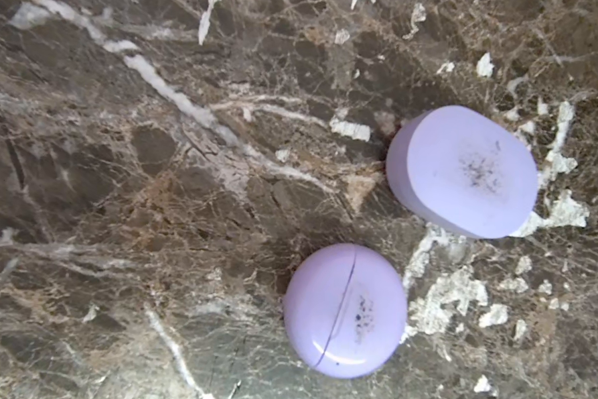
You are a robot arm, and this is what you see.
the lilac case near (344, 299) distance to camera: 0.170 meters
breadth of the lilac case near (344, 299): 0.048 meters
